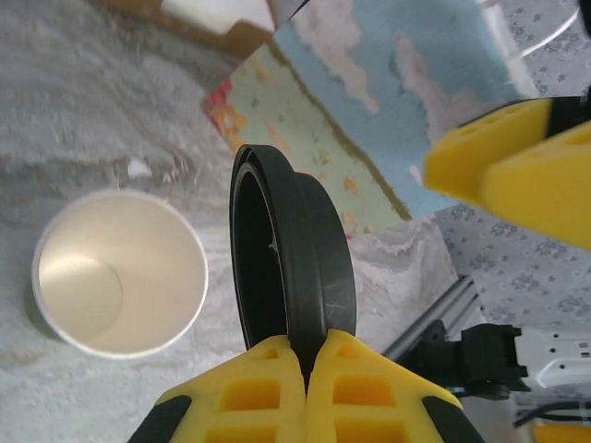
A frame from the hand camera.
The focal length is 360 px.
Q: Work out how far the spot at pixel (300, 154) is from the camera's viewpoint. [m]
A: Approx. 0.369 meters.
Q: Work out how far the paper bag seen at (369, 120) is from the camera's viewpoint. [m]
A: Approx. 0.309 meters.
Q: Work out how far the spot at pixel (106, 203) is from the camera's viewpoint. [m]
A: Approx. 0.195 meters.
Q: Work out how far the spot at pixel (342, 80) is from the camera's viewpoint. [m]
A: Approx. 0.304 meters.
